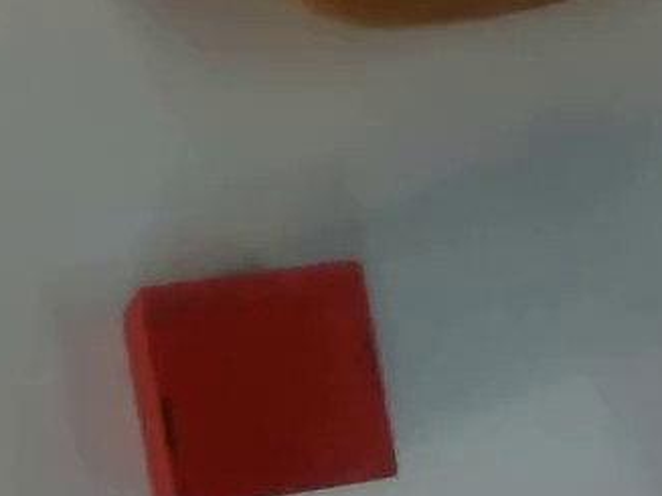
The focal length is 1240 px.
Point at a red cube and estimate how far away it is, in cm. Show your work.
Location: (256, 367)
Edge pixels: (240, 275), (277, 495)
Size in the image = sqrt((277 - 240)^2 + (495 - 275)^2) = 223 px
Physical size ≈ 4.7 cm
Depth = focal length * physical size / size in the image = 1240 * 4.7 / 223 = 26.1 cm
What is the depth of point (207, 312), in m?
0.260
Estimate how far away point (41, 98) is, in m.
0.309
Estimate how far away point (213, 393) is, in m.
0.258
